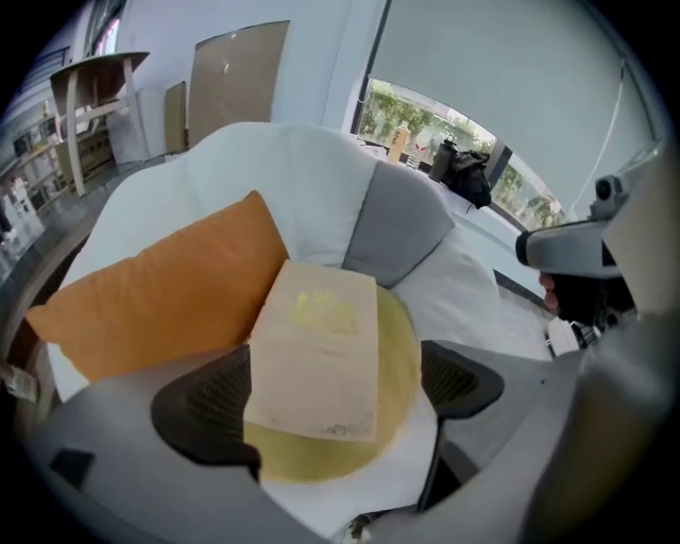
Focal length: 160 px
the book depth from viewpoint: 16.4 cm
